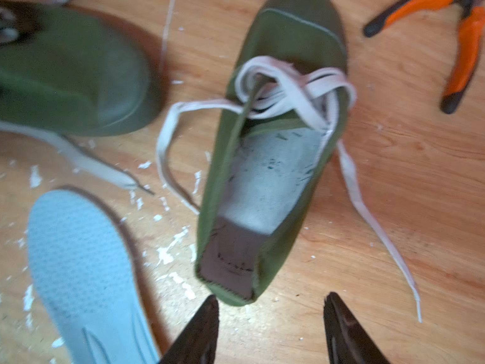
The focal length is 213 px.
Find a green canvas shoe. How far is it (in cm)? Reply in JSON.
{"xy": [264, 177], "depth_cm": 20.2}
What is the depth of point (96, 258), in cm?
20.0
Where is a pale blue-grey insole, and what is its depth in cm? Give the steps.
Position in the image: (82, 272)
Endpoints: (41, 300), (133, 274)
Size in pixels = √((133 - 41)² + (300 - 274)²) = 96 px
Real size ≈ 8.7 cm
Depth = focal length · real size / size in pixels = 213 · 8.7 / 96 = 19.3 cm
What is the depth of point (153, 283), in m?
0.204
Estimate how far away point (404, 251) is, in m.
0.220
